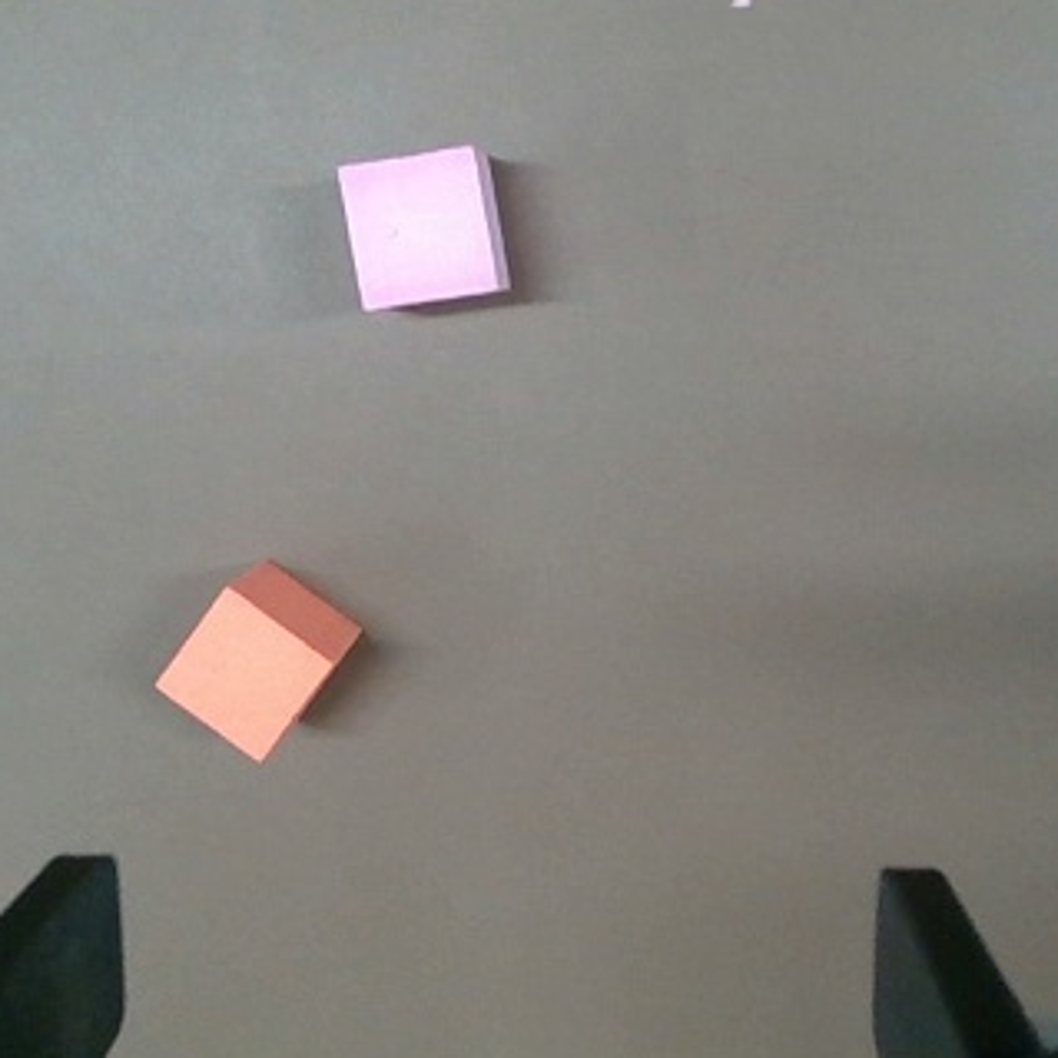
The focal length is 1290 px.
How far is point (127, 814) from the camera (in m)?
0.655
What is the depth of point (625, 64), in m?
0.598
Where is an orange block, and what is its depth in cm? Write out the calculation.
Pixel: (257, 658)
Endpoints: (209, 724), (308, 590)
Span in the image = sqrt((308 - 209)^2 + (724 - 590)^2) = 167 px
Physical span ≈ 7.6 cm
Distance from the camera = focal length * physical span / span in the image = 1290 * 7.6 / 167 = 58.7 cm
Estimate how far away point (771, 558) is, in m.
0.624
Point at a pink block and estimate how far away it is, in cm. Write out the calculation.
Pixel: (426, 243)
Endpoints: (412, 157), (435, 301)
Span in the image = sqrt((435 - 412)^2 + (301 - 157)^2) = 146 px
Physical span ≈ 6.2 cm
Distance from the camera = focal length * physical span / span in the image = 1290 * 6.2 / 146 = 54.8 cm
